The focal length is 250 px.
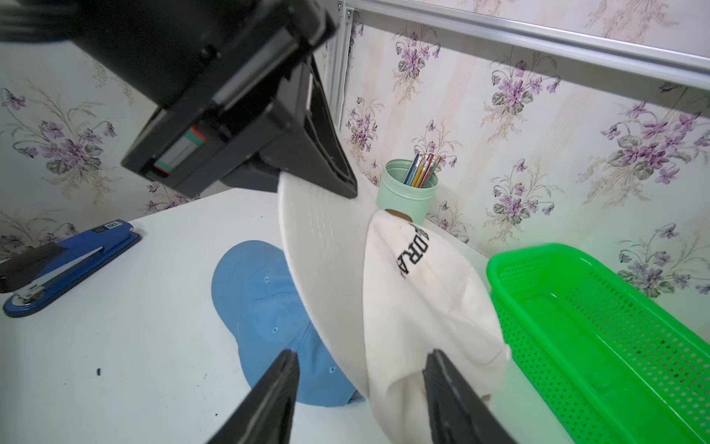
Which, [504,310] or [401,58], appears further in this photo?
[401,58]

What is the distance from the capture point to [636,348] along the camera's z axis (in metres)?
0.41

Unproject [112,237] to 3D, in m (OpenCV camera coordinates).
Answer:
(-0.384, 0.025, 0.390)

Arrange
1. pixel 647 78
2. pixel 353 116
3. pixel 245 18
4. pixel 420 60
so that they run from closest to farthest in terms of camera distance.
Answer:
pixel 245 18, pixel 647 78, pixel 420 60, pixel 353 116

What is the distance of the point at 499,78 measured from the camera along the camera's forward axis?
19.00 inches

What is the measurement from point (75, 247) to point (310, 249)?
17.17 inches

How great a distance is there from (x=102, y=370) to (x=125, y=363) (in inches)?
0.84

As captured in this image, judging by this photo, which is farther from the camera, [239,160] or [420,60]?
[420,60]

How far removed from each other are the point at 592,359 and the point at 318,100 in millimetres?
572

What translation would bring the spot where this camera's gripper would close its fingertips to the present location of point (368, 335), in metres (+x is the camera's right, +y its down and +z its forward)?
(0.005, 0.007, 0.038)

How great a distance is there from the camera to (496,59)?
477 mm

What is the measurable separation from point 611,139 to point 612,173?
2.11 inches

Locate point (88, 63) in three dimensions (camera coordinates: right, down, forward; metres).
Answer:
(-0.401, -0.217, 0.371)

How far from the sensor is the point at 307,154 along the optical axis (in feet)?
0.35

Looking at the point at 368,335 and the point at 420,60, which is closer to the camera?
the point at 368,335

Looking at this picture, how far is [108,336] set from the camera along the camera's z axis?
314mm

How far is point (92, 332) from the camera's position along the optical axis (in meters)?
0.32

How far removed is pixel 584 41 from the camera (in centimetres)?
36.2

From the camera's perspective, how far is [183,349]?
31.9 cm

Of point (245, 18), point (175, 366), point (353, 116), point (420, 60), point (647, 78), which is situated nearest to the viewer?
point (245, 18)

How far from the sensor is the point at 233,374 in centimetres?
30.7

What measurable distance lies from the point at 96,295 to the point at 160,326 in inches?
4.27

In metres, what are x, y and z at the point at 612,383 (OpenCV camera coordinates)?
(0.400, 0.239, 0.389)

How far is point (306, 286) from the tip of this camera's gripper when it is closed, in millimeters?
38

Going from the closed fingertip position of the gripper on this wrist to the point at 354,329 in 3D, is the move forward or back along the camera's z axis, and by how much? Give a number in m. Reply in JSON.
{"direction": "forward", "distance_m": 0.035}

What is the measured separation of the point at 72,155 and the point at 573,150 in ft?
2.80

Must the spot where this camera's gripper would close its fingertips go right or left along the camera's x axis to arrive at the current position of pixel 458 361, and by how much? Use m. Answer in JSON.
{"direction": "right", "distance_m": 0.061}
